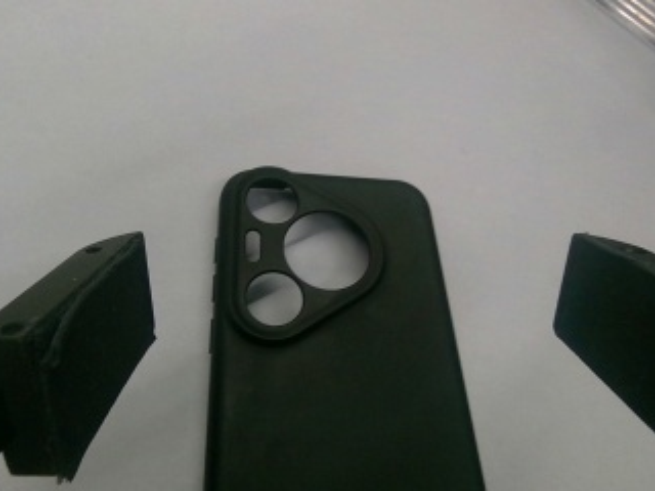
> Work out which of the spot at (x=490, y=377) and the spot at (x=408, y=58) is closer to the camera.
I'd say the spot at (x=490, y=377).
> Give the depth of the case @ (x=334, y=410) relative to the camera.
Looks like 4.9 inches.
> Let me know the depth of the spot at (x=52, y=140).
The spot at (x=52, y=140) sits about 6.3 inches away.
